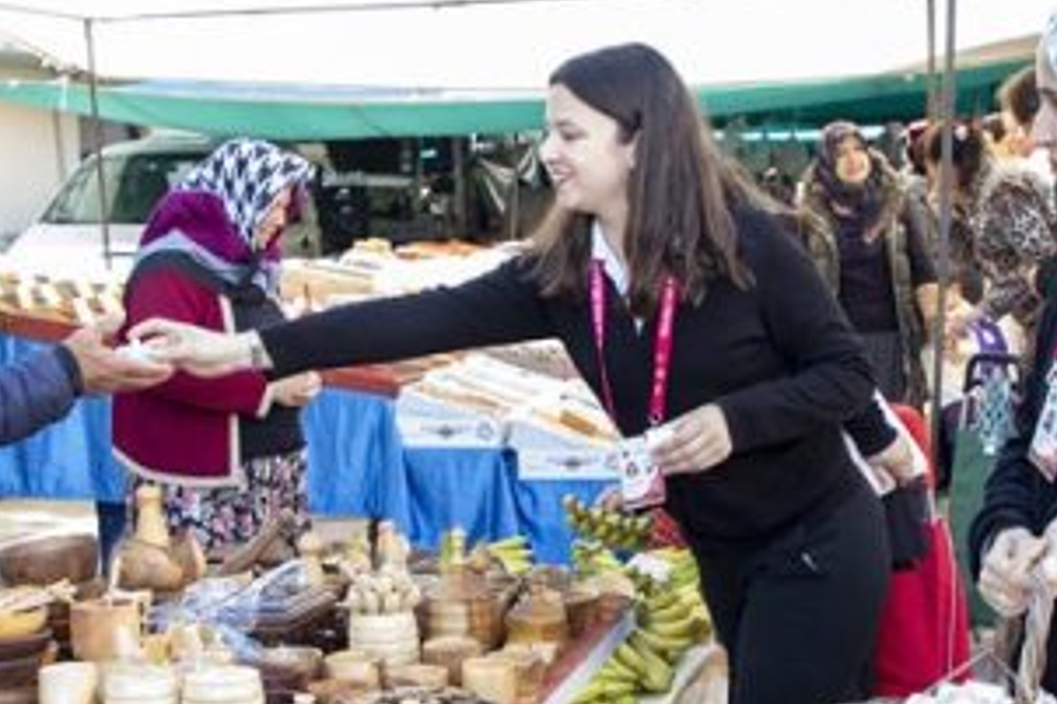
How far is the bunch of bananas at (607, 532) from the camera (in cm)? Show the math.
Endpoints: (564, 511), (652, 531)
Actual size ≈ 28.9 cm
Apparent size = √((652 - 564)² + (531 - 511)²) = 90 px
Focal length ≈ 1980 px
Distance = focal length · actual size / apparent size = 1980 · 28.9 / 90 = 635.8 cm
